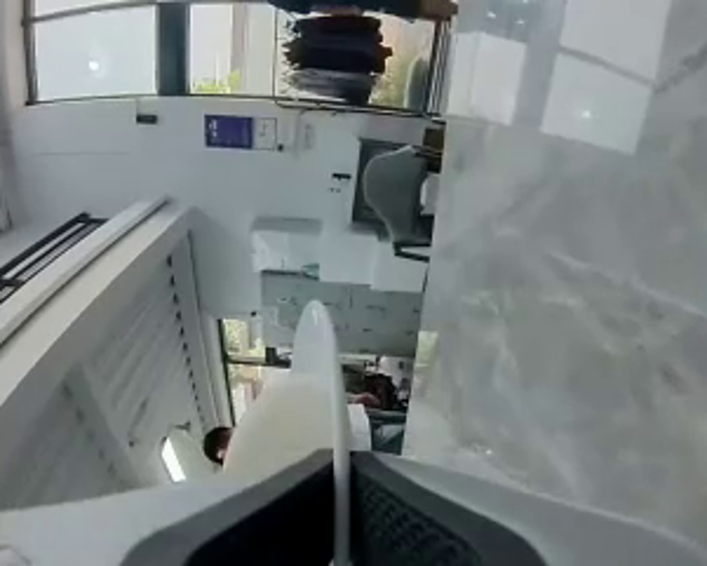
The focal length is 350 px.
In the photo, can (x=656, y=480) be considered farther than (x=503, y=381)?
No

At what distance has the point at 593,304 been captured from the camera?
28.1 cm

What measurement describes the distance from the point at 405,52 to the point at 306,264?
2301 millimetres

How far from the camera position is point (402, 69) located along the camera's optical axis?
3.156 metres

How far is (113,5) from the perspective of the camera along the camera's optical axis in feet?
8.502

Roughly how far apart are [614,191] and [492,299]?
0.792 ft

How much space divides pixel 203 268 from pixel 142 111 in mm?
1791

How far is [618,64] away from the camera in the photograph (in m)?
0.240

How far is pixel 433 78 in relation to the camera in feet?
10.419

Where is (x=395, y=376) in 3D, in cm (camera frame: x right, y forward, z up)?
(53.5, 438.2, -118.8)

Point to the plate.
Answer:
[301,388]

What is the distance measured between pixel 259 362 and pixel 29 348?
3.601m

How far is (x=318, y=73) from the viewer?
2.689 meters

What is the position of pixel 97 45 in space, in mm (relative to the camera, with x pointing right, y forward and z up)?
(-2644, 2784, 2470)

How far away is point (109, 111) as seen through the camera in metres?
2.929

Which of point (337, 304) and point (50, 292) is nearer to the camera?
point (50, 292)

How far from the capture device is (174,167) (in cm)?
324.7

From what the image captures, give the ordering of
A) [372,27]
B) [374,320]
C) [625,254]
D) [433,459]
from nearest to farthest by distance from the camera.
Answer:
[625,254] → [433,459] → [372,27] → [374,320]
